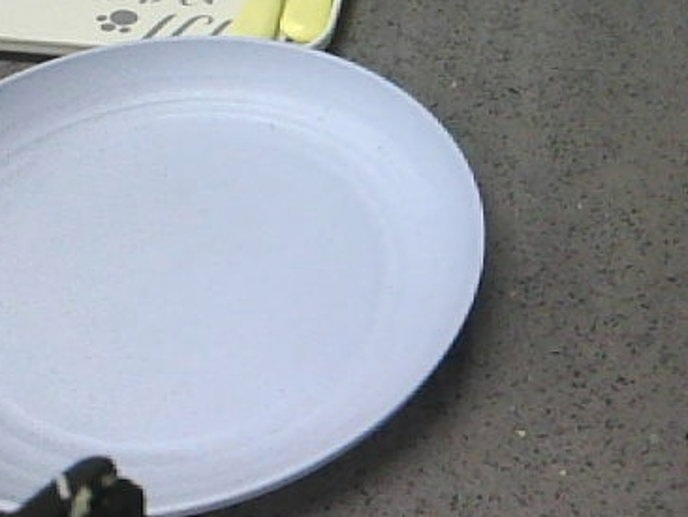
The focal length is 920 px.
From the camera, how far is the spot at pixel 438,57 (cm)? A rough figure will do. Spell it out.
=> Forty-four centimetres.
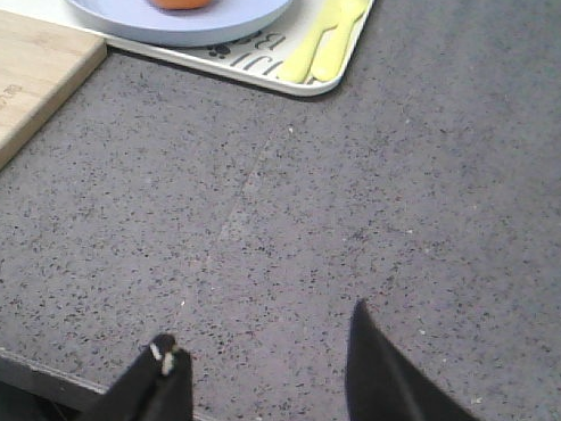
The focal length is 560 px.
From the camera, how far is the spot at pixel 79,82 (cm)? A rough figure will do. Spell it out.
=> Forty-four centimetres.
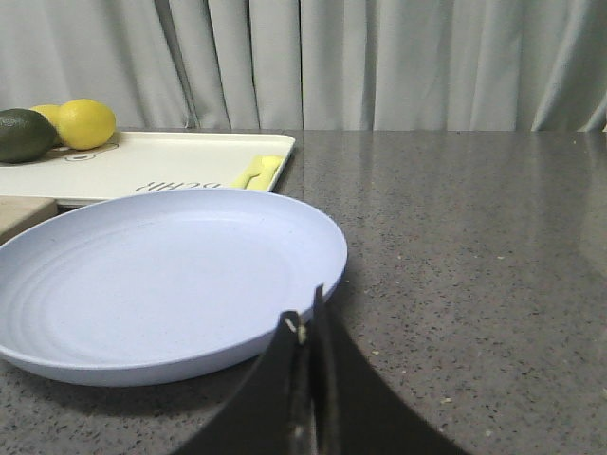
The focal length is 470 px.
From the camera, how far is the spot at pixel 217,173 (cm)? A rough figure will do. Spell it out.
=> Fifty-five centimetres.
